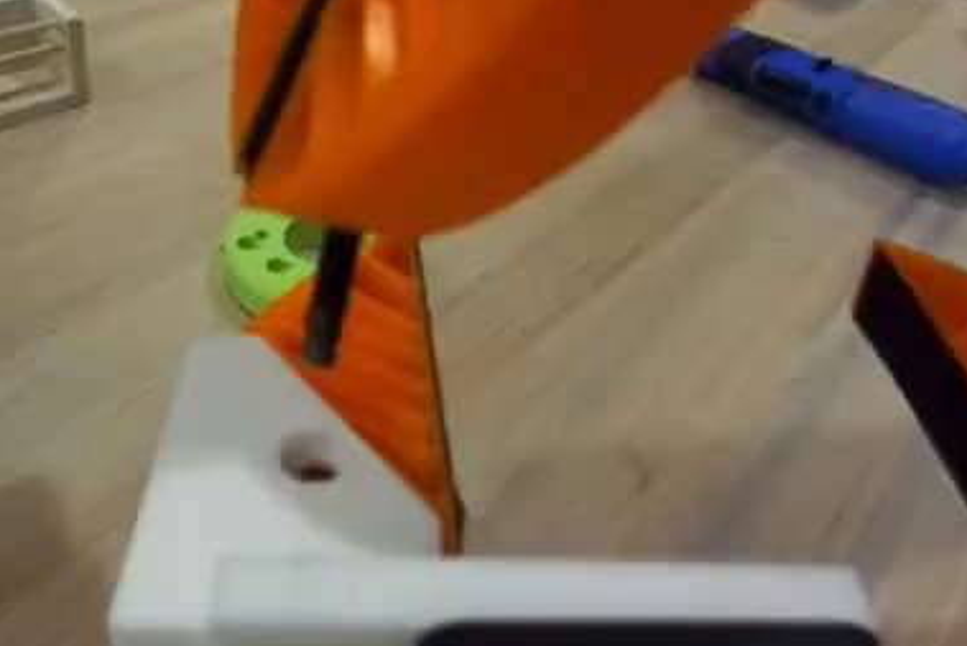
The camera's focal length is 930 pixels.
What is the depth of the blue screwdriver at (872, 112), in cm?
55.5
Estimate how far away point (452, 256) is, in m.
0.451
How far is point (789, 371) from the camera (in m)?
0.421
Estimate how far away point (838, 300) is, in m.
0.468
